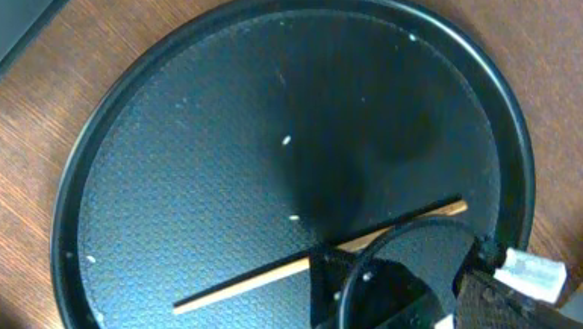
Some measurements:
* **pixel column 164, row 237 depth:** 34.7 centimeters
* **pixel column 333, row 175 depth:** 37.5 centimeters
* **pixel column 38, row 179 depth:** 30.9 centimeters
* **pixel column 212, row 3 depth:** 31.1 centimeters
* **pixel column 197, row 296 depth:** 37.0 centimeters
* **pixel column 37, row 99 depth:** 29.3 centimeters
